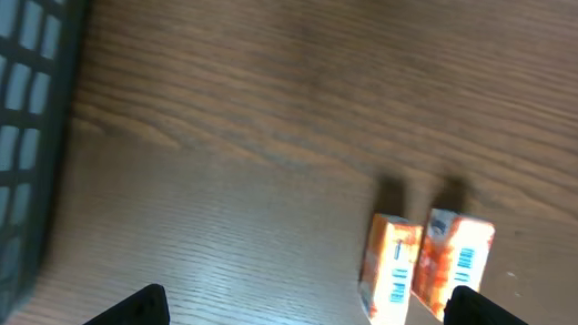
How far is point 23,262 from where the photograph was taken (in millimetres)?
265

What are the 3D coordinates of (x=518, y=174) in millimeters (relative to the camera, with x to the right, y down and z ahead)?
(192, 10, 292)

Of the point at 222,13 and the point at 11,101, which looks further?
the point at 222,13

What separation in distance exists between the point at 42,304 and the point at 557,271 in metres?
0.428

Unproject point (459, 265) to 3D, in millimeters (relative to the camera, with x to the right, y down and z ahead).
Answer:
(117, 71, 239)

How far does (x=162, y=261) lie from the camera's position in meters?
0.291

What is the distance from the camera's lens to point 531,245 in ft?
0.956

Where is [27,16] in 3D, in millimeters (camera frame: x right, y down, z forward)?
(-149, -83, 214)

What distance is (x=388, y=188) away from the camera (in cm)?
29.1

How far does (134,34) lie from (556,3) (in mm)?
344

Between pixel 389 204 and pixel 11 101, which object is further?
pixel 389 204

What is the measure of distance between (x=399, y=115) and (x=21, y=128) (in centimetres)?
26.3

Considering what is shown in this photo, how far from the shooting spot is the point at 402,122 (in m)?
0.292

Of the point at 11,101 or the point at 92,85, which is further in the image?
the point at 92,85

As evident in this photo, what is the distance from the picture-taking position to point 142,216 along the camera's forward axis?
291 mm

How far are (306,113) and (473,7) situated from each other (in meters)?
0.163

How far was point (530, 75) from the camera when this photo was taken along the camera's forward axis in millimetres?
292

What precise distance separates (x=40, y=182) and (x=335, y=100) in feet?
0.751

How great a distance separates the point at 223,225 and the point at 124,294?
97mm

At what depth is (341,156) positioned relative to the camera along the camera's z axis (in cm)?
29.1

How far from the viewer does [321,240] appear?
29.1 cm
